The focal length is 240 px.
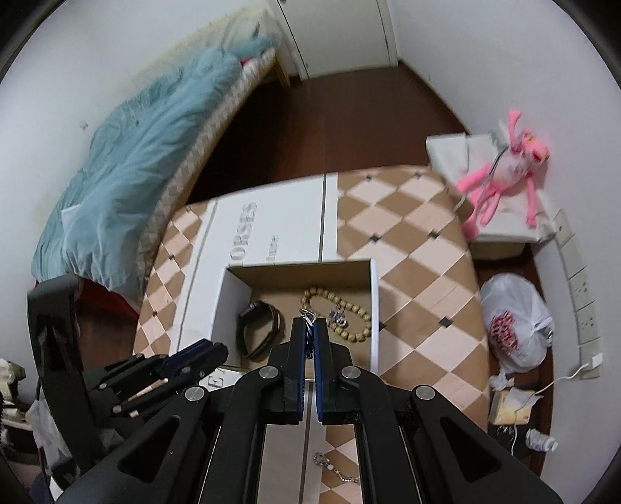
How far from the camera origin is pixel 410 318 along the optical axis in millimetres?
259

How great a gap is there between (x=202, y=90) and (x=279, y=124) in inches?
30.42

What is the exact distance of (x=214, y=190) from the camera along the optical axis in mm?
1259

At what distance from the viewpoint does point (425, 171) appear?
0.349 m

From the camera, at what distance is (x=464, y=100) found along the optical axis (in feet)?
2.488

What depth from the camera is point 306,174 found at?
1096 mm

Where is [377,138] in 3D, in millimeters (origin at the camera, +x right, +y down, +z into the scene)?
(356, -651, 1090)

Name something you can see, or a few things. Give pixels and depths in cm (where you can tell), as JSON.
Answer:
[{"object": "chain", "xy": [307, 317]}, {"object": "box", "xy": [375, 310], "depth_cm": 20.7}]

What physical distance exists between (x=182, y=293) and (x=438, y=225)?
42.7 centimetres

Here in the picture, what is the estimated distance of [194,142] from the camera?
2.246ft

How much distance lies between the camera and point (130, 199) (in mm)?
463

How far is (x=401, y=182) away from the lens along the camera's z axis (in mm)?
352

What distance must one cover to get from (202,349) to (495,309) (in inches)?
25.82

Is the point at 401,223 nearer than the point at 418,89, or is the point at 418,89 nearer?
the point at 401,223

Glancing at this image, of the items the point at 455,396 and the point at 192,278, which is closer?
the point at 455,396

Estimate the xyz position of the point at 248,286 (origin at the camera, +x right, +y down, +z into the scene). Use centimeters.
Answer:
(-8.4, 3.2, 32.6)

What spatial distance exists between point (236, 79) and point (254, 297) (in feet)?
3.946
